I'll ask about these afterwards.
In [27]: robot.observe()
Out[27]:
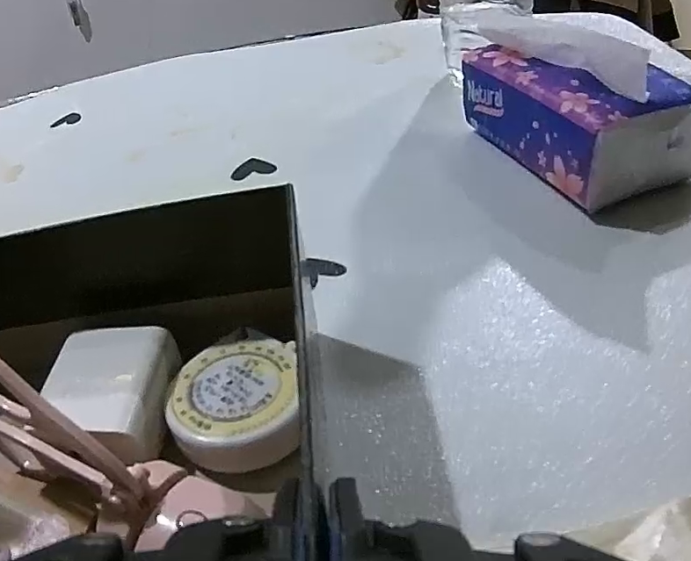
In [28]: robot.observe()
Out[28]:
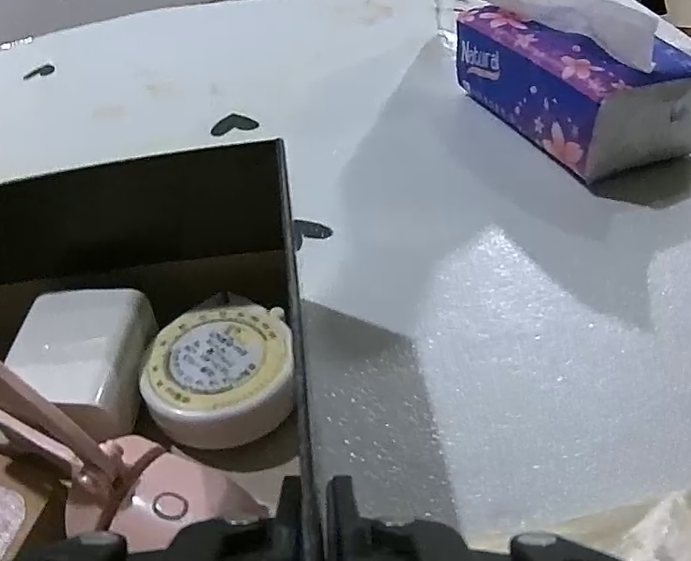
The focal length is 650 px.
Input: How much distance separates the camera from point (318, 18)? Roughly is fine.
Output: about 49cm
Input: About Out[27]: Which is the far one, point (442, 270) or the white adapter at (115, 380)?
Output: point (442, 270)
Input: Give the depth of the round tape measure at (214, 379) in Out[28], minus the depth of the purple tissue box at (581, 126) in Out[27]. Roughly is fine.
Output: -9cm
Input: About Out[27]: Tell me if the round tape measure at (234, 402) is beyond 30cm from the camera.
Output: nope
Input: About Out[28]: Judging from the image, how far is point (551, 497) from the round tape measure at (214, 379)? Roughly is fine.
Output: about 11cm
